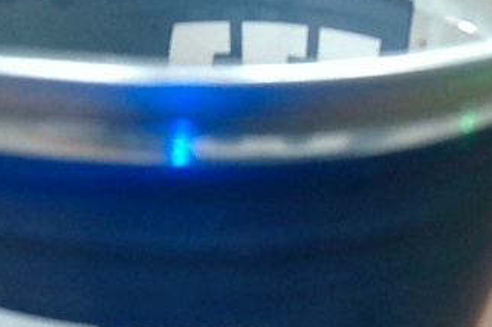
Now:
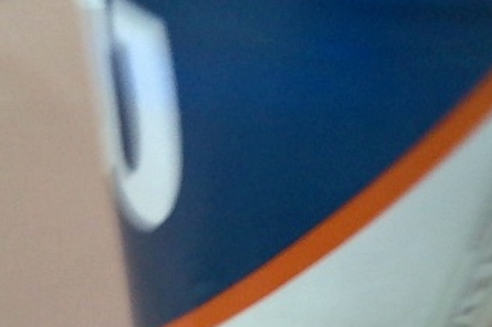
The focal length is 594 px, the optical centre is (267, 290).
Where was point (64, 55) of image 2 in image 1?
hidden
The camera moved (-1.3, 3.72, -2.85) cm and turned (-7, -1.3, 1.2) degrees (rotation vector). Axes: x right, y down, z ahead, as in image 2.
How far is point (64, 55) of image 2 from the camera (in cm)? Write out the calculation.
Same point in image 1: hidden, so can't triangulate
Depth by eye ≈ 42.7 cm
